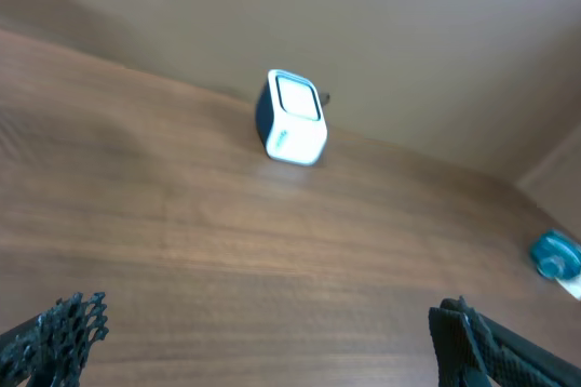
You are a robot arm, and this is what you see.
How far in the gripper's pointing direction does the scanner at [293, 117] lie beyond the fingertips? Something like 42 centimetres.
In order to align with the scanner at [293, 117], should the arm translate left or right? Right, I think.
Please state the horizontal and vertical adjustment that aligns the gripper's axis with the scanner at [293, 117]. Move the gripper 4 centimetres to the right and 5 centimetres down.
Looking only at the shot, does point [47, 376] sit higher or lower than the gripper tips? In the shot, point [47, 376] appears lower than the gripper tips.
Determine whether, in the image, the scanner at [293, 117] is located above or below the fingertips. The scanner at [293, 117] appears above the fingertips in the image.
